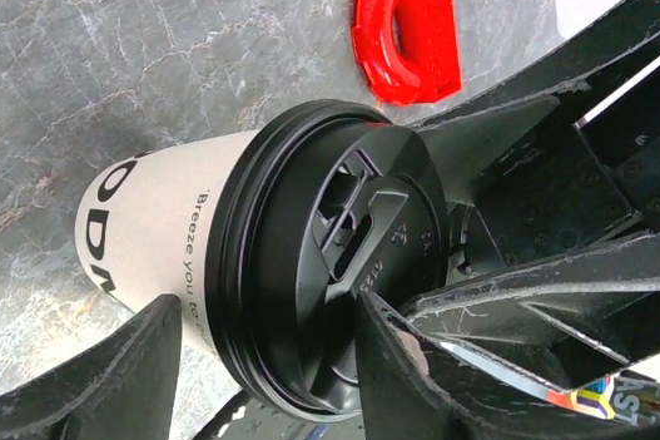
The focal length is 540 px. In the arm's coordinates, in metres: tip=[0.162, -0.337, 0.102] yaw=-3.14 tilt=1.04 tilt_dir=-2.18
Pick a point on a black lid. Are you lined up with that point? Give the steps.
Black lid: at (331, 208)
Going straight down, the gripper lands at: (264, 306)
Offset right in the image ≈ 0.004 m
Offset up in the image ≈ 0.028 m
Image right, in the arm's axes = (cos(yaw), sin(yaw)) = (cos(-3.14), sin(-3.14)) = (-1.000, -0.002)
Image up, in the arm's axes = (-sin(yaw), cos(yaw)) = (0.002, -1.000)
Move = offset right * image right + offset up * image up = 0.004 * (-1.000, -0.002) + 0.028 * (0.002, -1.000) = (-0.004, -0.028) m
Goal = tip + move = (0.162, -0.337) + (-0.004, -0.028) = (0.158, -0.365) m
Distance to move = sqrt((-0.004)^2 + (-0.028)^2) = 0.028 m
Lined up (within 0.02 m)? 0.028 >= 0.02, so no
